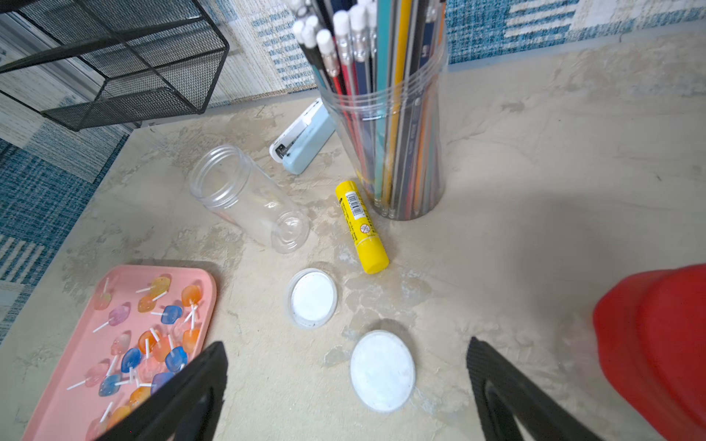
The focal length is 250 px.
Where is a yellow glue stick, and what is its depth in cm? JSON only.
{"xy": [360, 224], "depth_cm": 24.8}
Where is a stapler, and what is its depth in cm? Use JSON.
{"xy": [302, 140], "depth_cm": 32.2}
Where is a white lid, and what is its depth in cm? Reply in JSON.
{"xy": [381, 370], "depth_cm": 20.3}
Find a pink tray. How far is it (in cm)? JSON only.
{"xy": [65, 382], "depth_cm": 31.0}
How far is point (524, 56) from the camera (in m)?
0.315
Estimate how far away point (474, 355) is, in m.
0.095
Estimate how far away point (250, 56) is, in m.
0.409
